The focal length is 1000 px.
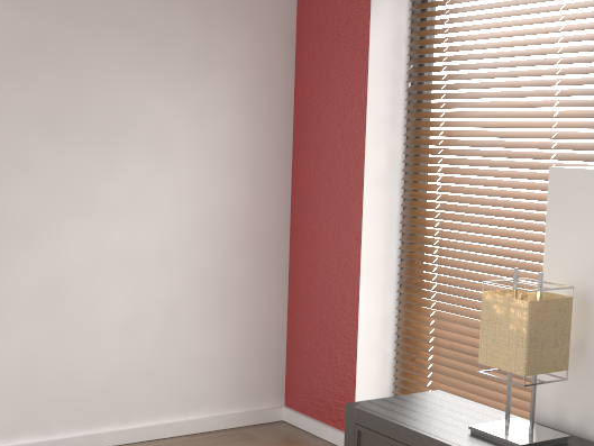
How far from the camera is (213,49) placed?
412 centimetres

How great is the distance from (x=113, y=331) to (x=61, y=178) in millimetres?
666

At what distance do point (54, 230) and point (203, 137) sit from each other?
756mm

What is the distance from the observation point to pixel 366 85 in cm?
397

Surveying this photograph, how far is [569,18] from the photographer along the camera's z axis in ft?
11.1

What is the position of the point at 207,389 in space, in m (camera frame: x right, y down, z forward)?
(-0.39, 0.72, 4.26)

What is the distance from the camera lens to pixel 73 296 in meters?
3.86

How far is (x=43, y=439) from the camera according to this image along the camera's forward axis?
12.6ft

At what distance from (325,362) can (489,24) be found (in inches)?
59.9

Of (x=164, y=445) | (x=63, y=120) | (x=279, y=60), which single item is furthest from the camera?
(x=279, y=60)

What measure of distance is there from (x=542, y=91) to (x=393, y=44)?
2.41 ft

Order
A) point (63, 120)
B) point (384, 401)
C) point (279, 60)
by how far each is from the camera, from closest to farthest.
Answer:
point (384, 401), point (63, 120), point (279, 60)

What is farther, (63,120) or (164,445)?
(164,445)

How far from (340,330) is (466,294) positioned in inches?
23.4

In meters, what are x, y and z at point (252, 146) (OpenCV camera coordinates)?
(-0.19, -0.33, 4.28)

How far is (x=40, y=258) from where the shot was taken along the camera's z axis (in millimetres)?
3766

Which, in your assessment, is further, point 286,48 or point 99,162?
point 286,48

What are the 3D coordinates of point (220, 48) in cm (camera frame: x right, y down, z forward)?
(-32, -72, 414)

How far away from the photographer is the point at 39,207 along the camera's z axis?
147 inches

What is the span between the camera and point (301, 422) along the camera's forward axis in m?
4.36

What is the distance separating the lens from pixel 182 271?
4.13 metres

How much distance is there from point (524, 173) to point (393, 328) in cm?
93

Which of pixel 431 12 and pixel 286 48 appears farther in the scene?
pixel 286 48
